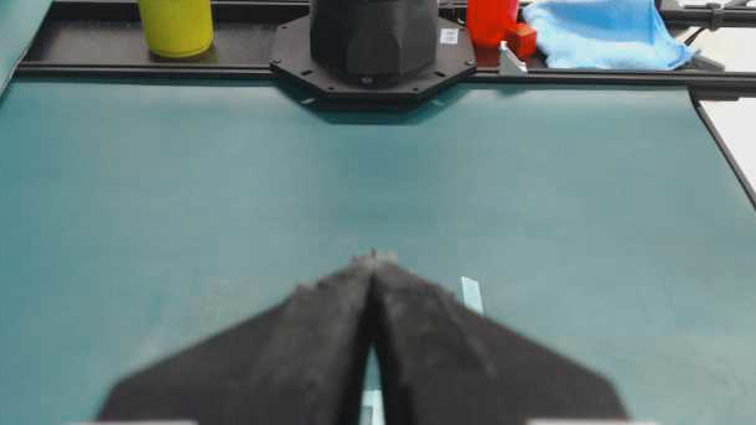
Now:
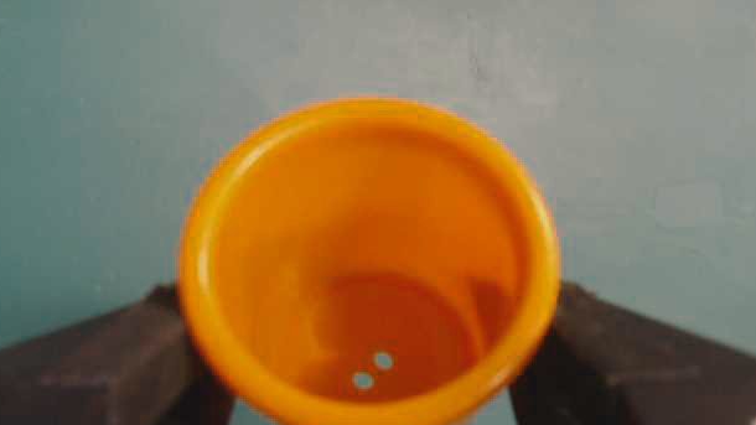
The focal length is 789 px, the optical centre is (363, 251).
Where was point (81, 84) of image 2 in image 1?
out of view
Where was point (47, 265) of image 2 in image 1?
out of view
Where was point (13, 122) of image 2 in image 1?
out of view
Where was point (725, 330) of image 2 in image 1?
out of view
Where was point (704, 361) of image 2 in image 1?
on the gripper
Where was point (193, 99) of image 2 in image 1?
out of view
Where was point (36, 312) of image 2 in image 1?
out of view
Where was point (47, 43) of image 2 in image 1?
out of view
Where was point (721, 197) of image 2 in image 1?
out of view
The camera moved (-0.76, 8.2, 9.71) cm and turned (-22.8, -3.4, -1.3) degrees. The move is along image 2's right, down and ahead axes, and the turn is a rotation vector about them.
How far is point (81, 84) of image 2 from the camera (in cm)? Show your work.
Match in image 1: out of view, so can't triangulate
Depth by eye ≈ 30.1 cm
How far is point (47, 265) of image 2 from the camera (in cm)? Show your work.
Match in image 1: out of view, so can't triangulate
Depth by eye ≈ 25.1 cm
